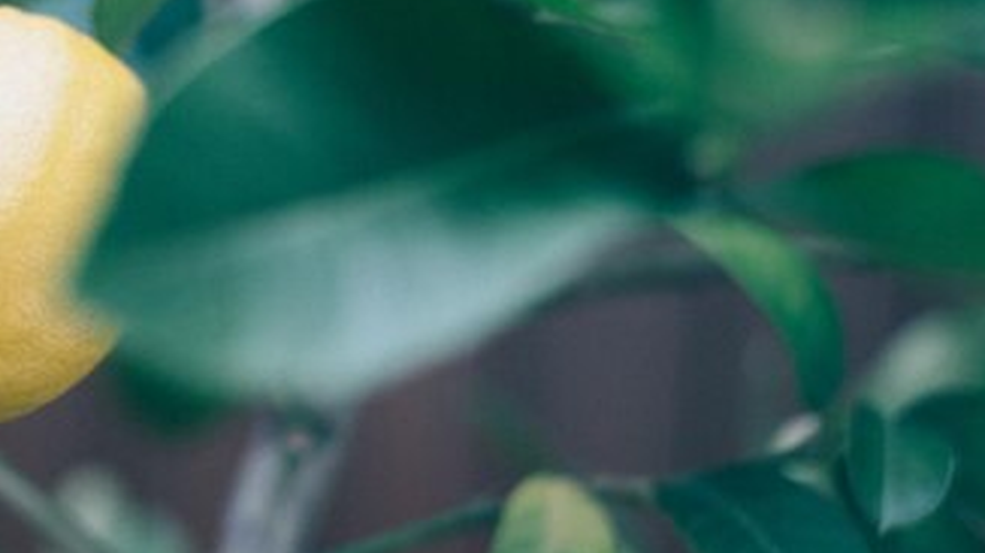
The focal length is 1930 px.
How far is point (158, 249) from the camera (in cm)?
24.0
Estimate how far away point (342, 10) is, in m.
0.253
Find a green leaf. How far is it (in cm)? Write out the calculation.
Position in the image: (364, 191)
Edge pixels: (92, 294), (617, 101)
Size in pixels = √((617 − 92)² + (294 − 101)²) = 559 px
Real size ≈ 7.1 cm
Distance = focal length × real size ÷ size in pixels = 1930 × 7.1 ÷ 559 = 24.5 cm
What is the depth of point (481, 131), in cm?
25.5
